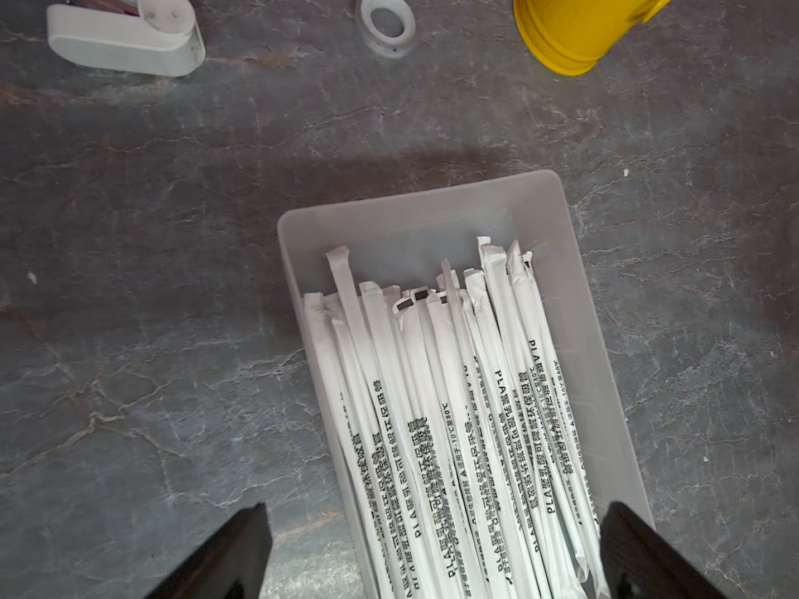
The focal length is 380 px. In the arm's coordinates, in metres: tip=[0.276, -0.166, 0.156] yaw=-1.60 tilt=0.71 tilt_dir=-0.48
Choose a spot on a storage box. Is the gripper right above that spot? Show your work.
Storage box: at (400, 233)
Spot straight below the gripper: (350, 438)
Offset right in the image: about 0.029 m
Offset up in the image: about 0.122 m
Image right, in the arm's axes = (cos(yaw), sin(yaw)) = (cos(-1.60), sin(-1.60)) = (-0.029, -1.000)
Image up, in the arm's axes = (-sin(yaw), cos(yaw)) = (1.000, -0.029)
Move = offset right * image right + offset up * image up = 0.029 * (-0.029, -1.000) + 0.122 * (1.000, -0.029) = (0.121, -0.033) m
Goal = tip + move = (0.276, -0.166) + (0.121, -0.033) = (0.397, -0.199) m
Distance to move = sqrt(0.121^2 + (-0.033)^2) = 0.125 m
Lined up (within 0.02 m)? 0.125 >= 0.02, so no
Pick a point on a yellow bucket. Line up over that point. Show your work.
Yellow bucket: at (571, 14)
Spot straight below the gripper: (350, 438)
Offset right in the image: about 0.150 m
Offset up in the image: about 0.284 m
Image right, in the arm's axes = (cos(yaw), sin(yaw)) = (cos(-1.60), sin(-1.60)) = (-0.029, -1.000)
Image up, in the arm's axes = (-sin(yaw), cos(yaw)) = (1.000, -0.029)
Move = offset right * image right + offset up * image up = 0.150 * (-0.029, -1.000) + 0.284 * (1.000, -0.029) = (0.280, -0.158) m
Goal = tip + move = (0.276, -0.166) + (0.280, -0.158) = (0.556, -0.324) m
Distance to move = sqrt(0.280^2 + (-0.158)^2) = 0.322 m
Lined up to begin with (within 0.02 m)? 0.322 >= 0.02, so no
